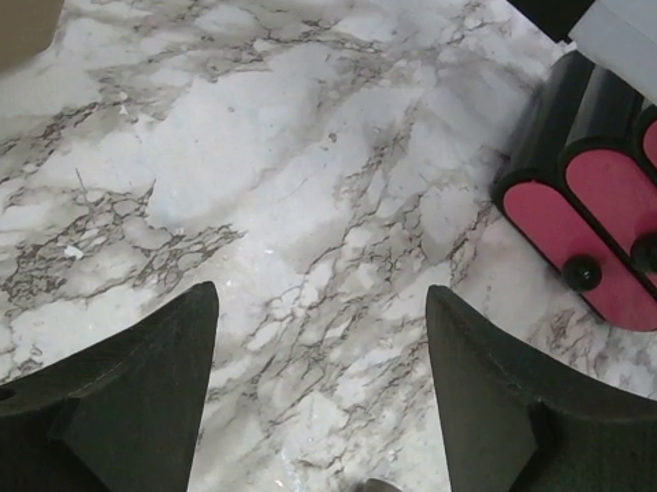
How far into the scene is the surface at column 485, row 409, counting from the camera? 0.087 m, roughly.
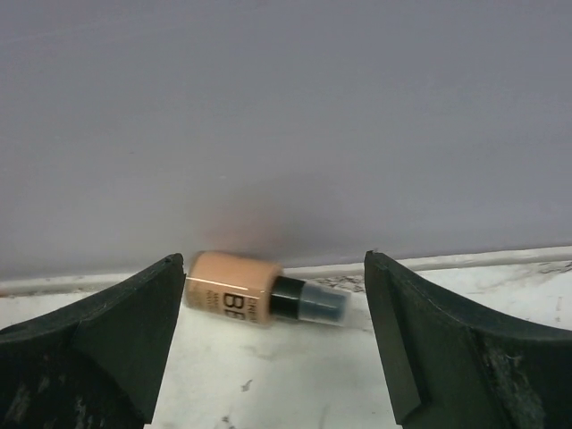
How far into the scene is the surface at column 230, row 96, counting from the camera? 0.121 m, roughly.
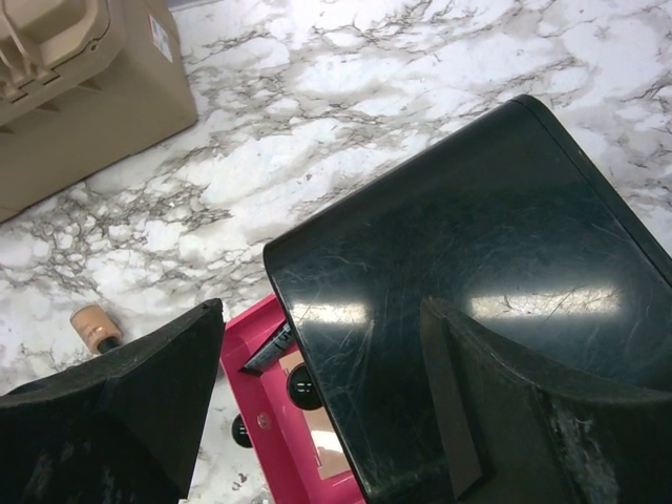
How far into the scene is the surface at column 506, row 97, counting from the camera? 0.429 m, roughly.
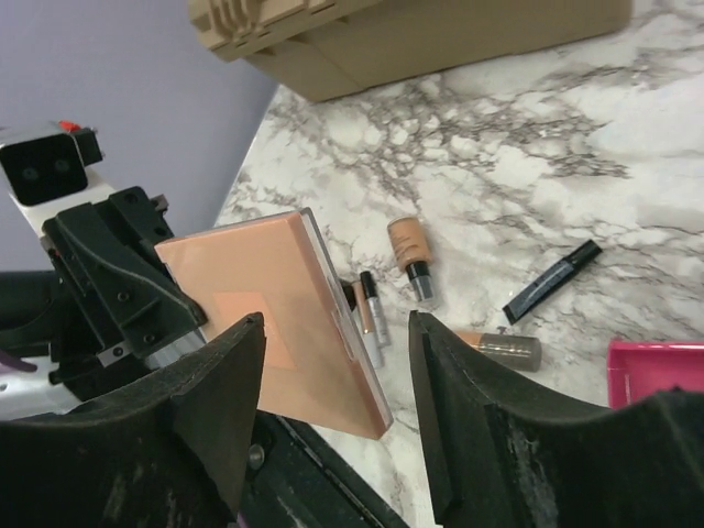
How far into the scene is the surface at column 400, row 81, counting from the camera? 0.551 m, roughly.
